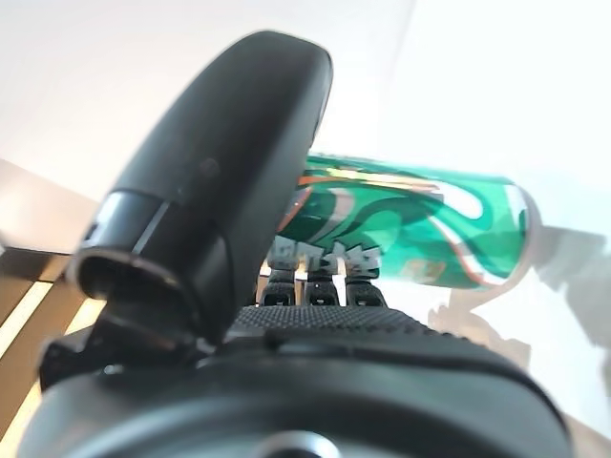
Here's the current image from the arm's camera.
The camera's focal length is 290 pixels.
is point (505, 172) nearer to camera compared to the can at (421, 223)
Return a boolean.
False
point (341, 217) further than 300 mm from cam
Return a boolean.
False
Would you say point (214, 375) or point (394, 240) is farther from the camera?
Point (394, 240).
Report the point-to-point distance between point (394, 240) and the can at (421, 223).
Around 14 mm.
